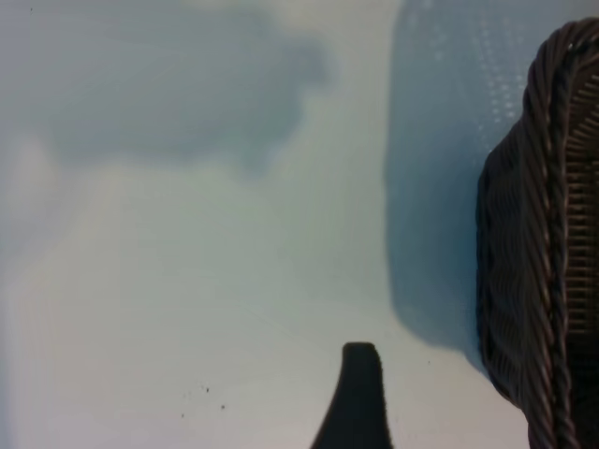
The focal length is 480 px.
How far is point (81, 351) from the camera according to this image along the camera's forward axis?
10.43 inches

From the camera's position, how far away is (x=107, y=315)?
270 millimetres

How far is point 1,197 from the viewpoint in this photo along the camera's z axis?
26.5cm

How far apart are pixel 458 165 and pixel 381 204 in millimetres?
60

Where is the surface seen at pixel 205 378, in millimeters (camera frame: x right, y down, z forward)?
(-57, 95, 277)

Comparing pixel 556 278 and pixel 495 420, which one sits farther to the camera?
pixel 495 420

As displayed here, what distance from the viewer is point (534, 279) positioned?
0.209 m

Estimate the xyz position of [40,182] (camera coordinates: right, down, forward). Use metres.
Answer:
(-0.147, -0.016, 0.271)

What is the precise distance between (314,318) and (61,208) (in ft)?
0.518

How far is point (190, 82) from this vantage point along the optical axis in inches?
11.42

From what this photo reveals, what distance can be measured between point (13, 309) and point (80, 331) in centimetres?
3.6

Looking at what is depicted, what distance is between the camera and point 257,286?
0.940 ft

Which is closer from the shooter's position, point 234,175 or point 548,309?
point 548,309

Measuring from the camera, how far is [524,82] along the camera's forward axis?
332 mm

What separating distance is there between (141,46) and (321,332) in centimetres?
20.1

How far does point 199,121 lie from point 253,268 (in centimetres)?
9.4

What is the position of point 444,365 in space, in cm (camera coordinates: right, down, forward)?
(8.7, 9.6, 30.5)

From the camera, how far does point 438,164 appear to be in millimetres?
315

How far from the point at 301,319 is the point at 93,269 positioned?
122mm

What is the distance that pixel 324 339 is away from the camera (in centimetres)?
29.2

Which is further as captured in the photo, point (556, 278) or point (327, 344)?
point (327, 344)
